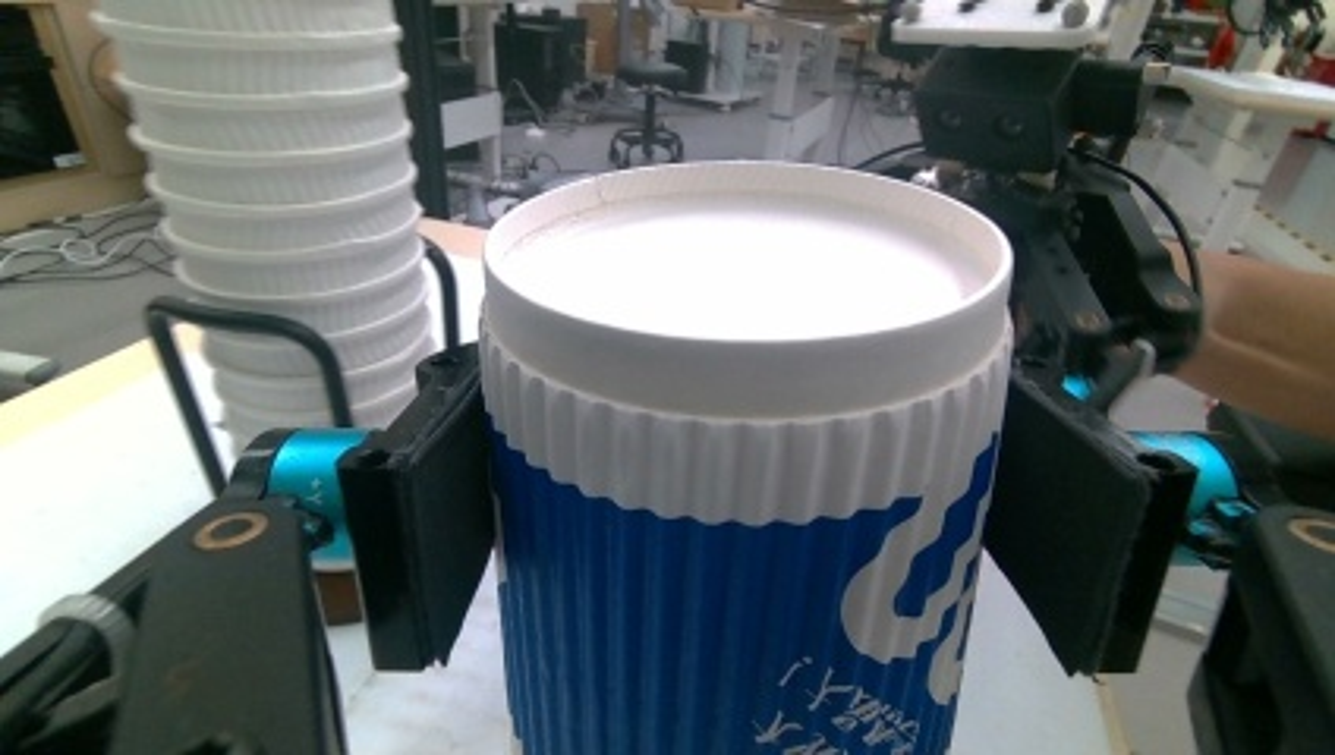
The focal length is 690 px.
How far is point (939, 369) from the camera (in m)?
0.066
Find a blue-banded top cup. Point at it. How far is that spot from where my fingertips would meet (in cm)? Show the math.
Where the fingertips would meet: at (725, 421), depth ≈ 11.4 cm
Blue-banded top cup: at (684, 416), depth ≈ 6.4 cm
Forward = object depth − fingertip depth = 6.4 − 11.4 = -5.0 cm
Right of the fingertips ≈ -0.8 cm
Down from the fingertips ≈ -0.4 cm
Straight-line distance = √(forward² + right² + down²) = √((-5.0)² + (-0.8)² + (-0.4)²) = 5.1 cm
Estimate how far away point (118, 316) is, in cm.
167.9
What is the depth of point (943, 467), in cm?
7.0
